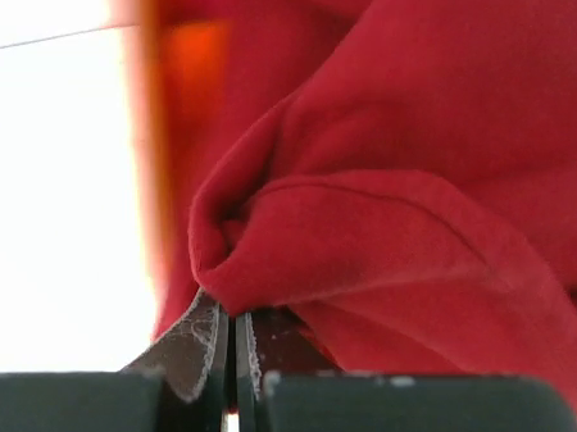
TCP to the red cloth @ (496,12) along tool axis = 8.7 cm
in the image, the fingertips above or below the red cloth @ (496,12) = below
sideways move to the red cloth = 9.4 cm to the right
